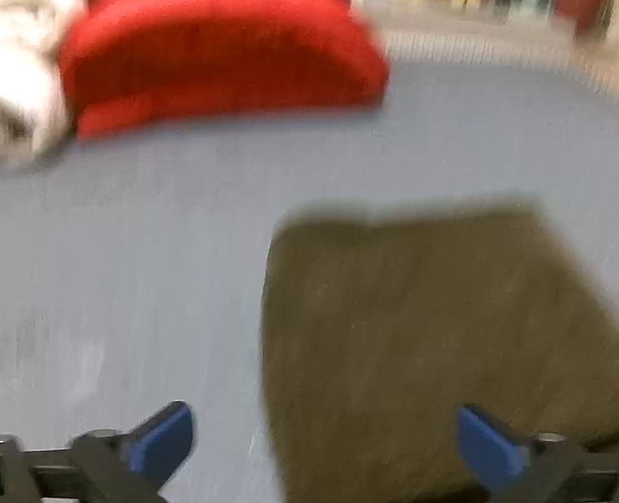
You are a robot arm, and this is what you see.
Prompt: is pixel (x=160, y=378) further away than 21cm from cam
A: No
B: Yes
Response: B

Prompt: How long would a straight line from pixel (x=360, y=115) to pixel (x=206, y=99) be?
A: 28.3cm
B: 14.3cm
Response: A

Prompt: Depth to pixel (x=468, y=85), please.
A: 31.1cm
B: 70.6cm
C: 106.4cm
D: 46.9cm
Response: C

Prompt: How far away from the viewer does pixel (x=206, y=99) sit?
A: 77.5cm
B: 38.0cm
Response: A

